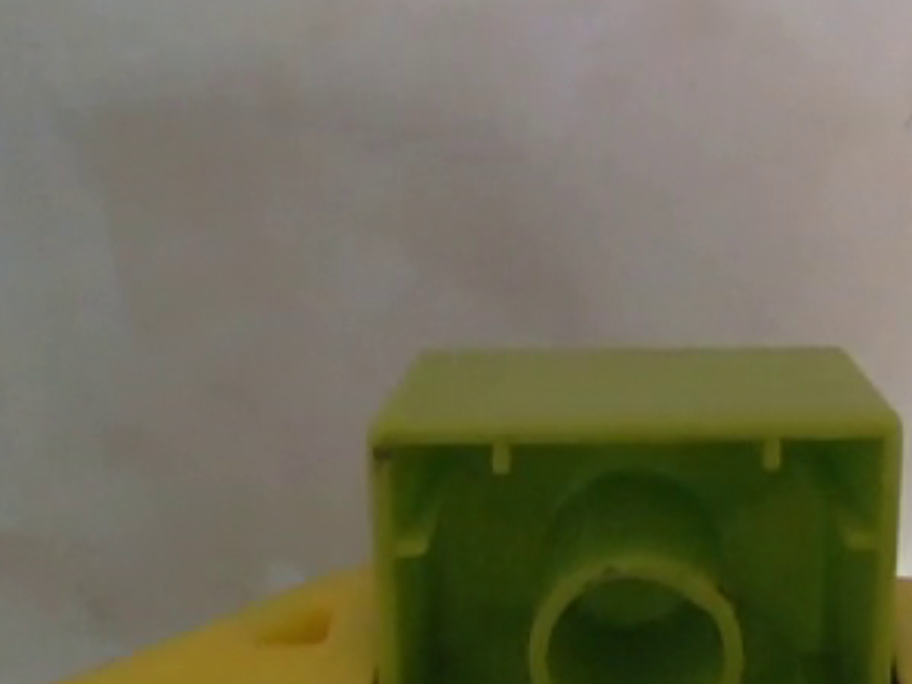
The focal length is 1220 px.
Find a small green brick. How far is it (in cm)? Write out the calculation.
Pixel: (639, 543)
Opposite edges: (383, 637), (888, 637)
Size in the image = 888 − 383 = 505 px
Physical size ≈ 3.0 cm
Distance = focal length × physical size ÷ size in the image = 1220 × 3.0 ÷ 505 = 7.2 cm
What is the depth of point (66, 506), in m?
0.120
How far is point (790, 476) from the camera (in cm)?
7.8
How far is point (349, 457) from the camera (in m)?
0.122
